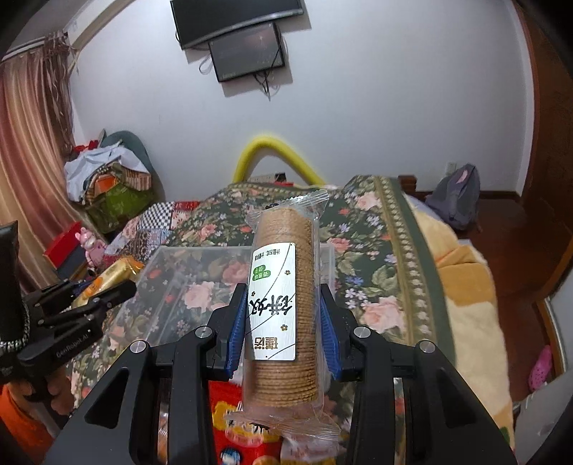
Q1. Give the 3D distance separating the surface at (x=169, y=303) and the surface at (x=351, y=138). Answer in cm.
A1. They're about 126.4 cm apart.

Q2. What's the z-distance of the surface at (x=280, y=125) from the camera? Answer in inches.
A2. It's about 46.8 in away.

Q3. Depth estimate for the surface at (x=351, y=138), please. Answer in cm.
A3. Close to 117.7 cm.

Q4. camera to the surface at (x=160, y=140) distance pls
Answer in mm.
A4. About 1313 mm.

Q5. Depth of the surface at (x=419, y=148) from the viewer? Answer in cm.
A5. 112.1 cm, roughly.

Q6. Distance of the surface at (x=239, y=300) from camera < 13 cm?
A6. Yes

